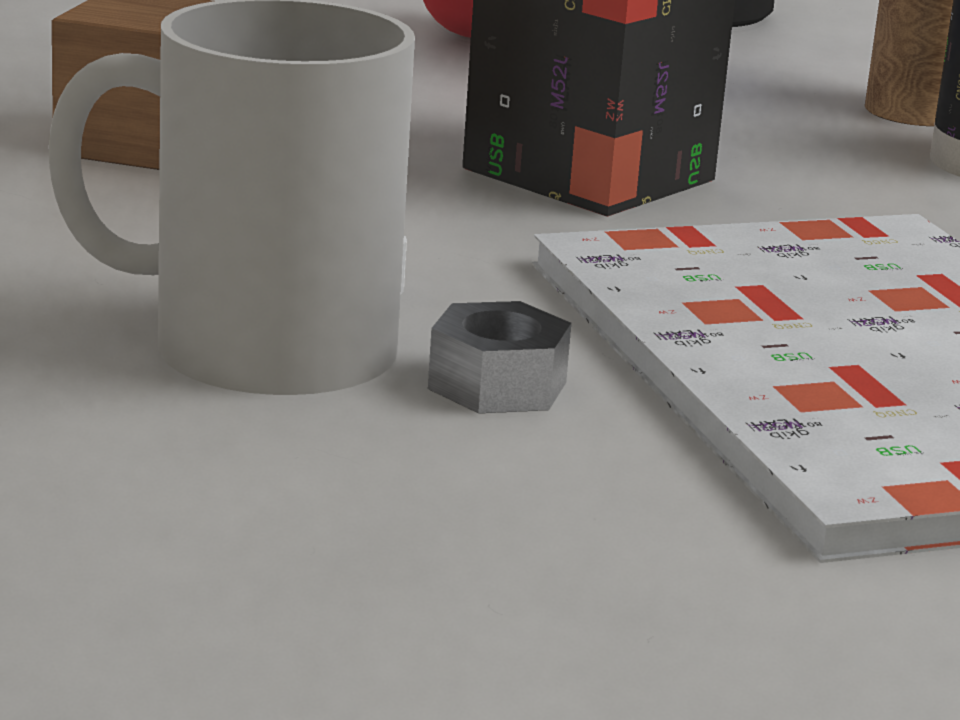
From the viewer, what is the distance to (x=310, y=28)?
69.4 cm

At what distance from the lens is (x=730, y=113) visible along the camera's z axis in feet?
3.199

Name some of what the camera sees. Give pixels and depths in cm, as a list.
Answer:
- mug [264,190]: 63.9 cm

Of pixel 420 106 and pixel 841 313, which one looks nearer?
pixel 841 313

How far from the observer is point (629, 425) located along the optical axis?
26.01 inches

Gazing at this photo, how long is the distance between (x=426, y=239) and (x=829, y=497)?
24.5cm

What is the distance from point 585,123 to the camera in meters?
0.830

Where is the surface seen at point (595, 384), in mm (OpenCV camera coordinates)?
(36, 8, 688)

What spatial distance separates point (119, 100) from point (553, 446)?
0.284m

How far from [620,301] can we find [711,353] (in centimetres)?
4.8

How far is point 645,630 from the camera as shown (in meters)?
0.548

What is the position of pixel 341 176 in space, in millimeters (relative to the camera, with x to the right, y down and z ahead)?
(-40, -53, 643)

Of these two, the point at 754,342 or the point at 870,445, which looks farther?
the point at 754,342

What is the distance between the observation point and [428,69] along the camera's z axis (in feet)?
3.310

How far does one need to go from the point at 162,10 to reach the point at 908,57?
32.9cm

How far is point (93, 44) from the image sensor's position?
0.838 meters

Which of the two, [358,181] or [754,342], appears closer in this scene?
[358,181]

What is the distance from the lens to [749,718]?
0.513 m
